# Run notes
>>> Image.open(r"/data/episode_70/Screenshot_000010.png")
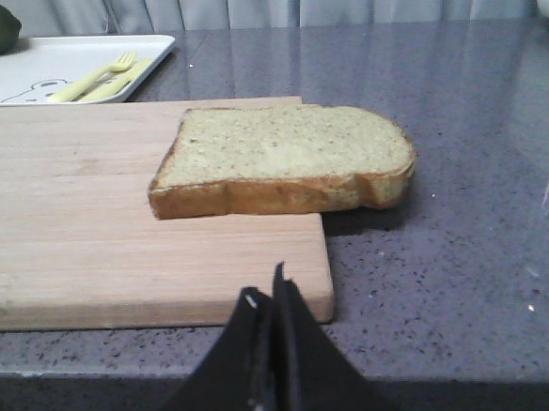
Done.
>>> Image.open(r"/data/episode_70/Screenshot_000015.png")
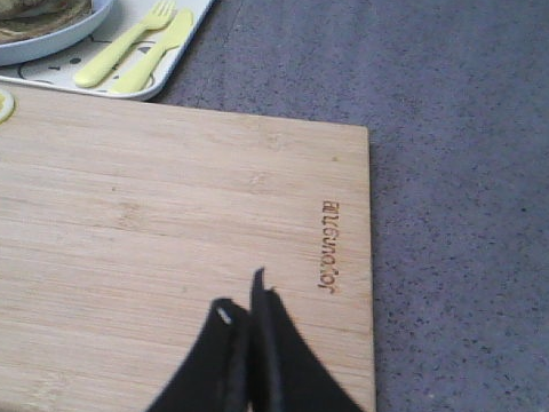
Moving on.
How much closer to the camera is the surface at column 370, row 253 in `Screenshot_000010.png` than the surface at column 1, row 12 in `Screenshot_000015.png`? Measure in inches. 7.8 in
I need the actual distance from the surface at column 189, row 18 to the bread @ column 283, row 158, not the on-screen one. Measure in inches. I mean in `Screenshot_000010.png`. about 21.4 in
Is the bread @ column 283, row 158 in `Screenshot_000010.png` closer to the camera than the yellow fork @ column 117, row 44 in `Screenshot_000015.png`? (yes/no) yes
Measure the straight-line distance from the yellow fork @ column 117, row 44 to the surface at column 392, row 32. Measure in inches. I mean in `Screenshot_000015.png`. about 10.5 in
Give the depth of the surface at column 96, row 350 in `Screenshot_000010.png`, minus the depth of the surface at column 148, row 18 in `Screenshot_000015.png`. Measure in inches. -13.4 in
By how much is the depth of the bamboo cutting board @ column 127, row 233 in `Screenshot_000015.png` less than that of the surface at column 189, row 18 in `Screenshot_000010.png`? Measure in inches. 15.4 in
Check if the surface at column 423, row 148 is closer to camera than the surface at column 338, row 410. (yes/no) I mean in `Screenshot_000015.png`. no
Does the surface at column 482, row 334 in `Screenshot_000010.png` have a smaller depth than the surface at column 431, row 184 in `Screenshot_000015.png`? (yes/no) yes
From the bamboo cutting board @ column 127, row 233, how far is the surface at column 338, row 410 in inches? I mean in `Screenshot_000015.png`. about 10.3 in
